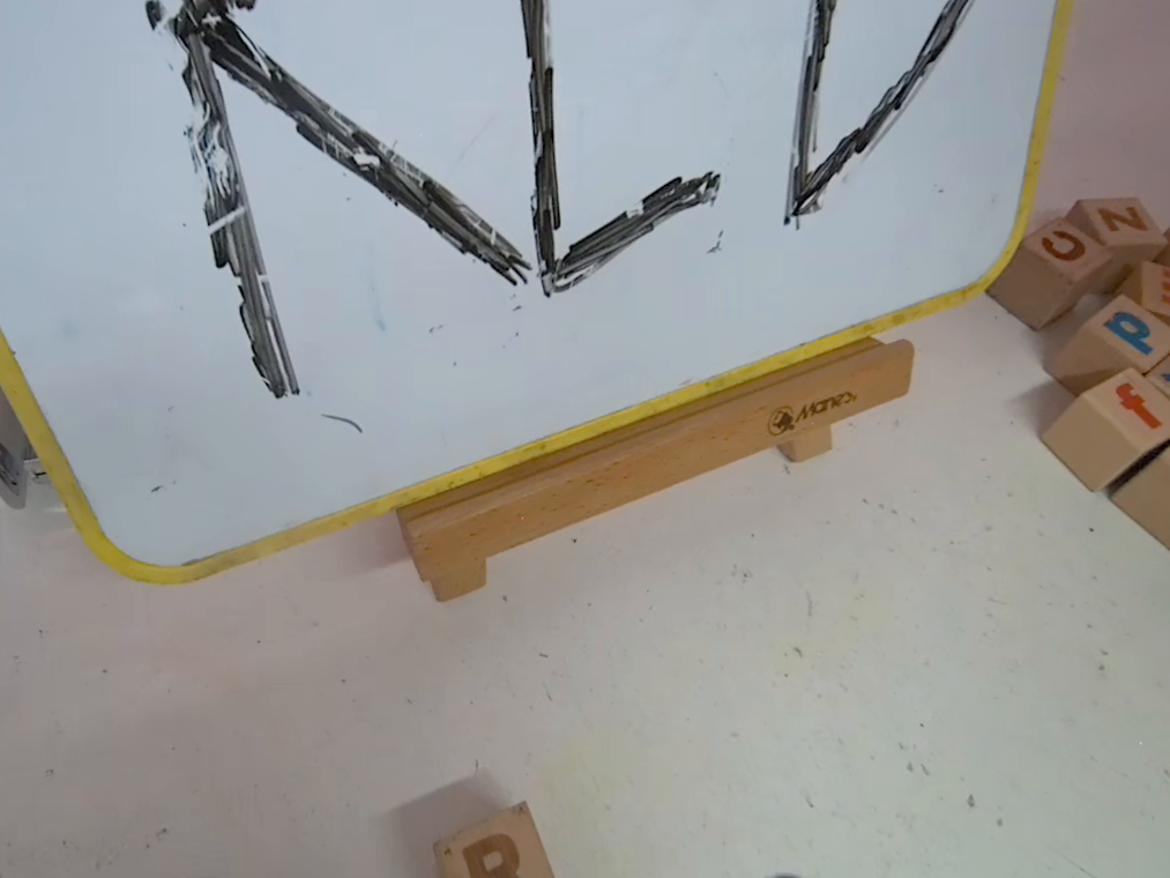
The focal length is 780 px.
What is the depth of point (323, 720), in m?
0.263
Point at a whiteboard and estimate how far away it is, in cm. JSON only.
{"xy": [229, 68], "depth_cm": 18.1}
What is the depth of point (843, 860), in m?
0.243
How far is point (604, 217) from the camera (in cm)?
23.1
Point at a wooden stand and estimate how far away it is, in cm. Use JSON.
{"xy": [783, 409], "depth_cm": 26.4}
